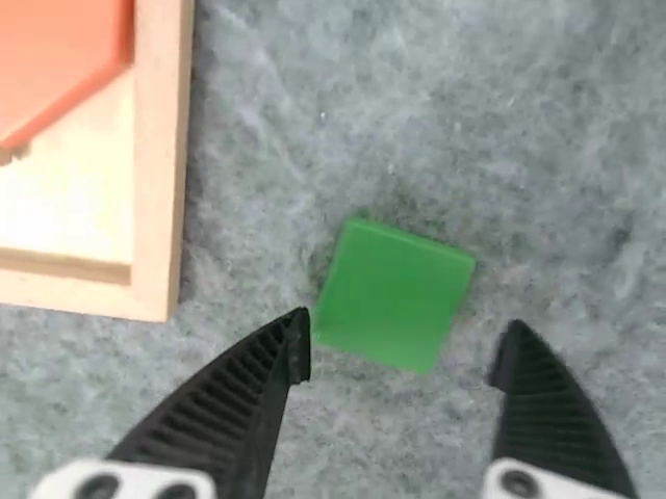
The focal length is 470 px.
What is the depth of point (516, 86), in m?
0.115
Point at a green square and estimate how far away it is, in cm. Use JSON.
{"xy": [391, 296], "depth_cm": 12.7}
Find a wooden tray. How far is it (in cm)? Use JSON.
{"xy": [91, 200], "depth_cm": 11.8}
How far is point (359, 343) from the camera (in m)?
0.131
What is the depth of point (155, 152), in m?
0.110
